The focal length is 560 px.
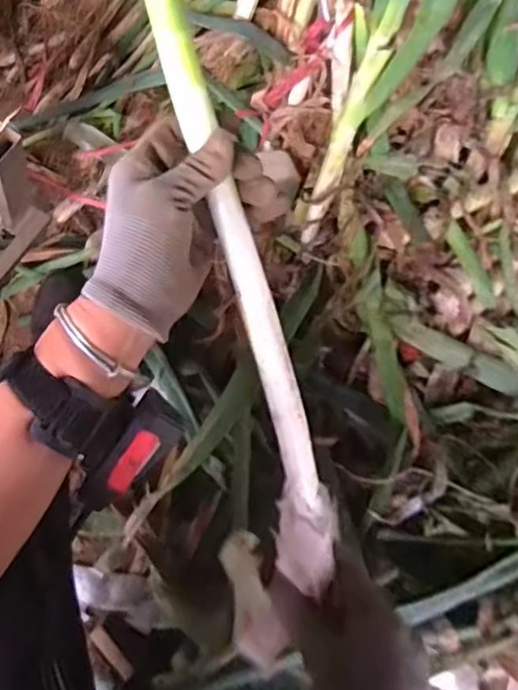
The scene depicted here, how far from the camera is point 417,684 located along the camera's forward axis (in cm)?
42.1

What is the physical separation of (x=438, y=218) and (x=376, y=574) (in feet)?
1.327

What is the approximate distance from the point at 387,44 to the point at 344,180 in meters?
0.177

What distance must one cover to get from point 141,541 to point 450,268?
0.499 metres

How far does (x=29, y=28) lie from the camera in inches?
28.55

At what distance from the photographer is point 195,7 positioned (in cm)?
67.9

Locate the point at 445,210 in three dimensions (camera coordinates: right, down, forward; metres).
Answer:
(0.224, -0.181, 0.747)

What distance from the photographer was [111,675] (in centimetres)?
72.1

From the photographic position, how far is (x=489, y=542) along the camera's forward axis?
785 millimetres

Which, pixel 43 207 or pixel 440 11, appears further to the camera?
pixel 43 207

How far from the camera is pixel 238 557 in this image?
0.526m

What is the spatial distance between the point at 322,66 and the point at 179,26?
1.501ft

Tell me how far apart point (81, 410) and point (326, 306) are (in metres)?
0.529

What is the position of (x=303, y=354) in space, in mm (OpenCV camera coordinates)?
(49, -2, 793)

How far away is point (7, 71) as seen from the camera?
0.766 metres

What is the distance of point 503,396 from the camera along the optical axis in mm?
833

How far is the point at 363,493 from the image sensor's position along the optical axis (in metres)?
0.756

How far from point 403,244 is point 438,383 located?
18.3cm

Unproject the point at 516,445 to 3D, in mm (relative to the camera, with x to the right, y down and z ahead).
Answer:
(290, 94, 822)
